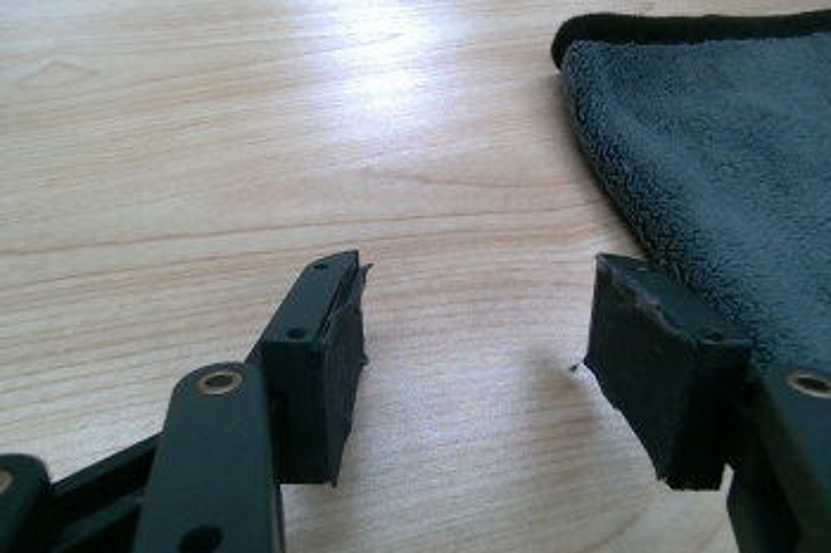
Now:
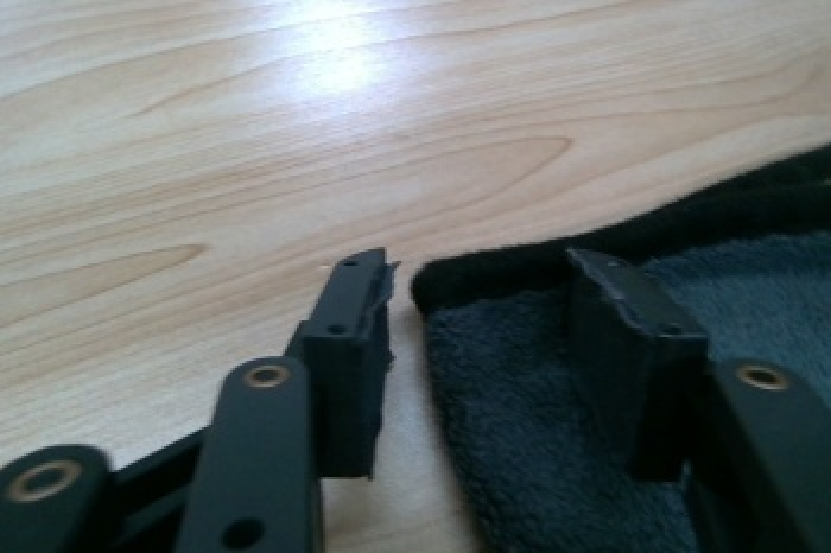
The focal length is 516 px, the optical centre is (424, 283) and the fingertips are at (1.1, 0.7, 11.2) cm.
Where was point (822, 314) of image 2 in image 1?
out of view
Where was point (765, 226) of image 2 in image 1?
[793, 30]
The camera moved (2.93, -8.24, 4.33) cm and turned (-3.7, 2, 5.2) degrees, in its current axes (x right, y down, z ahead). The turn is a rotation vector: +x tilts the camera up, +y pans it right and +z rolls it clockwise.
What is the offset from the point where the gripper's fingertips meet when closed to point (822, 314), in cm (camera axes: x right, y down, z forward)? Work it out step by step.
Same point in image 1: out of view, so can't triangulate
Estimated depth ~ 10.6 cm
Right of the camera = (x - centre x) * depth / focal length = (822 - 424) * 10.6 / 516 = 8.2 cm
Down from the camera = (y - centre y) * depth / focal length = (314 - 283) * 10.6 / 516 = 0.6 cm
Offset = (right, down, depth) - fingertips = (8.2, 0.6, 10.6) - (1.1, 0.7, 11.2) = (7.1, -0.1, -0.6) cm
Would the fingertips close on that exact spot? no
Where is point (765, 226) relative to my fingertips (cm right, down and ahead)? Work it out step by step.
Same point in image 1: (793, 30)
Lens distortion: small
Without the rotation = (793, 30) rotated by (3.7, -2, -5.2) degrees = (753, -39)
Parallax in y = -39 - 226 = -265 px
Pixels from centre = -39 - 283 = -322 px
Depth = (focal length * move down - pixels from centre * move ahead) / parallax = (516 * (-8.24) - (-322) * 4.33) / (-265) = (-4251.84 - (-1394.26)) / (-265) = -2857.58 / (-265) = 10.8 cm
Right of the camera = (x - centre x) * depth / focal length = (765 - 424) * 10.8 / 516 = 7.1 cm
Down from the camera = (y - centre y) * depth / focal length = (226 - 283) * 10.8 / 516 = -1.2 cm
Offset = (right, down, depth) - fingertips = (7.1, -1.2, 10.8) - (1.1, 0.7, 11.2) = (6.0, -1.9, -0.4) cm
Would the fingertips close on that exact spot? no
